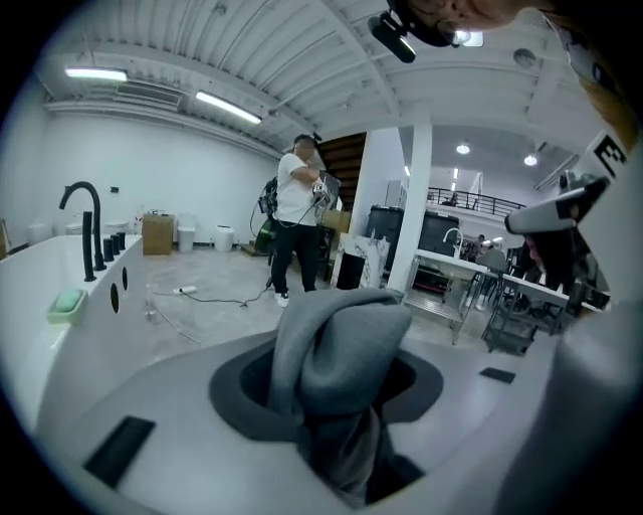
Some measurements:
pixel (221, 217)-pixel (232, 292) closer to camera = Pixel (232, 292)
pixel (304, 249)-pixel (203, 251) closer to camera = Pixel (304, 249)
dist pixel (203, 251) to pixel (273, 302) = 225 centimetres
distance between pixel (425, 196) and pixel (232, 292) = 241 centimetres
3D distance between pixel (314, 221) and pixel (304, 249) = 27 centimetres
